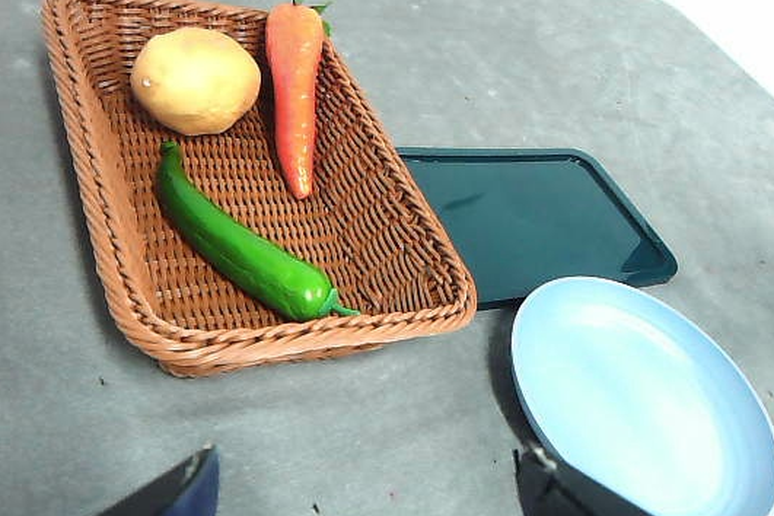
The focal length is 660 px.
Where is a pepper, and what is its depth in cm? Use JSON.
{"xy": [241, 252], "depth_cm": 36.1}
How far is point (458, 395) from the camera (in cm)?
40.3
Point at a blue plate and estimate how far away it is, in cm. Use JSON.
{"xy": [645, 405], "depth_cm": 45.3}
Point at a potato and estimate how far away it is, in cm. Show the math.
Position in the image: (194, 82)
Opposite edges: (155, 118), (235, 39)
Size in the image = sqrt((235 - 155)^2 + (118 - 39)^2) = 112 px
Real size ≈ 7.5 cm
Depth = focal length * real size / size in the image = 660 * 7.5 / 112 = 44.2 cm
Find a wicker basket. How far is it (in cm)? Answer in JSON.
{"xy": [112, 252], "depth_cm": 30.0}
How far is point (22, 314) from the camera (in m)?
0.335
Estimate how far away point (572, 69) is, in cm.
75.9
